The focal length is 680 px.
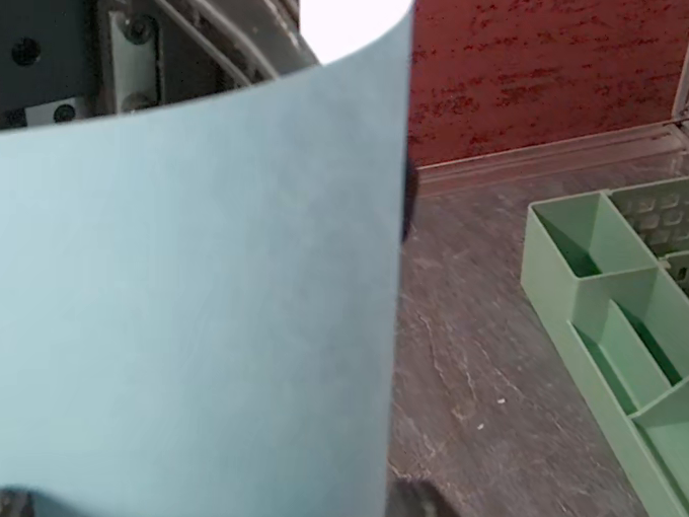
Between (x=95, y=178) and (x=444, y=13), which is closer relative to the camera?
(x=95, y=178)

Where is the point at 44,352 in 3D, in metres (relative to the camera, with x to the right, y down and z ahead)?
(-0.036, 0.011, 0.078)

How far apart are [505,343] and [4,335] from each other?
603mm

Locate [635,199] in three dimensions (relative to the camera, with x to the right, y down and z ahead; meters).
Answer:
(0.239, -0.053, 0.646)

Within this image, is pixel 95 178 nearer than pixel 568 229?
Yes

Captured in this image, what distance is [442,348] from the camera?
0.651 m

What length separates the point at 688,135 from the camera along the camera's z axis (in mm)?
856

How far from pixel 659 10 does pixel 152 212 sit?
0.862 m

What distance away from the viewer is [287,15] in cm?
11.9

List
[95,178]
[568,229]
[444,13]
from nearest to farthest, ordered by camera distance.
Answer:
[95,178] → [568,229] → [444,13]

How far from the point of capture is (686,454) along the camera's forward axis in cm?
55.7

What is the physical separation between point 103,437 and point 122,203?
31mm

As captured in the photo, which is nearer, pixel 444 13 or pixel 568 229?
pixel 568 229

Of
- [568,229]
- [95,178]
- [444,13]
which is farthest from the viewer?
[444,13]

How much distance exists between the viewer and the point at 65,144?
0.215 ft

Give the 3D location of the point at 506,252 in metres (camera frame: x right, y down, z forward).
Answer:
(0.149, -0.011, 0.722)

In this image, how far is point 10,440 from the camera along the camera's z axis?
8.5 cm

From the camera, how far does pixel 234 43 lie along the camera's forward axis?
11.5cm

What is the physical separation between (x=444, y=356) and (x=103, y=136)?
59.3 centimetres

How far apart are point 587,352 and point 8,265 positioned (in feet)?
1.888

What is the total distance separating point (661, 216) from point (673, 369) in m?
0.133

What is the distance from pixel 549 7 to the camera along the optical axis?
30.54 inches

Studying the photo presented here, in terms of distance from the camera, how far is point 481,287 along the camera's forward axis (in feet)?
2.276
